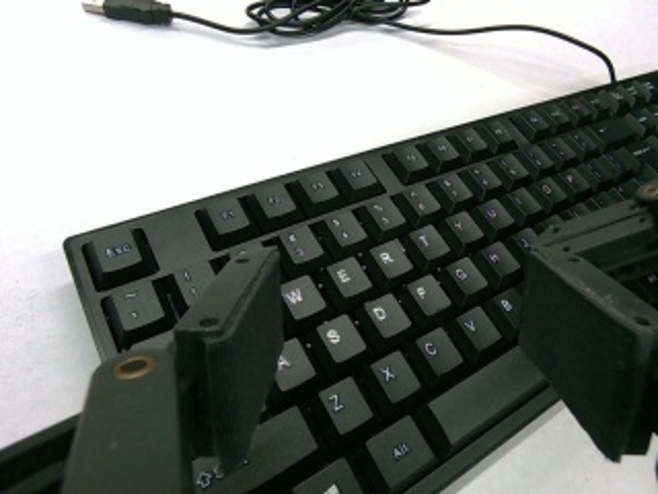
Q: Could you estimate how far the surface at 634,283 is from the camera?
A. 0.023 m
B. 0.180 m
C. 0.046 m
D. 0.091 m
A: B
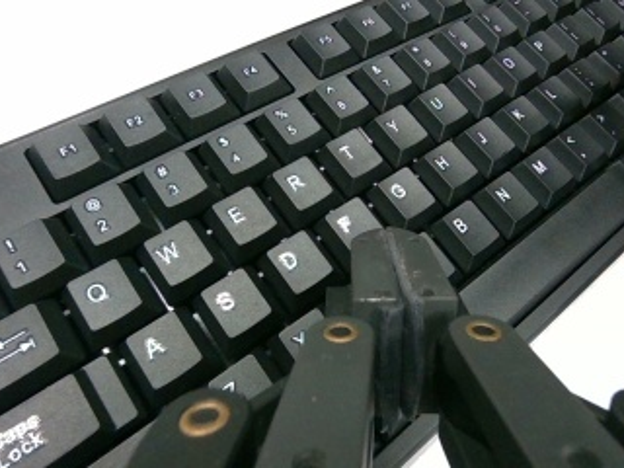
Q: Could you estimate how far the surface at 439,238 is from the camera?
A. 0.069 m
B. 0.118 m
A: B
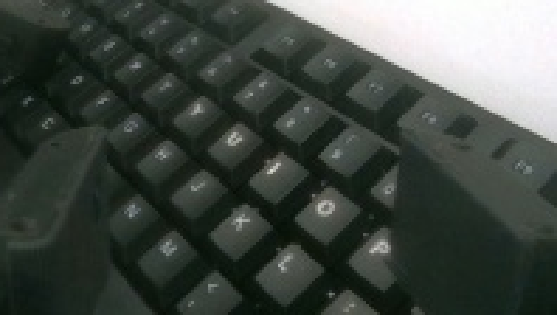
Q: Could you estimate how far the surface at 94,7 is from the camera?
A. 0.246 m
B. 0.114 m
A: A
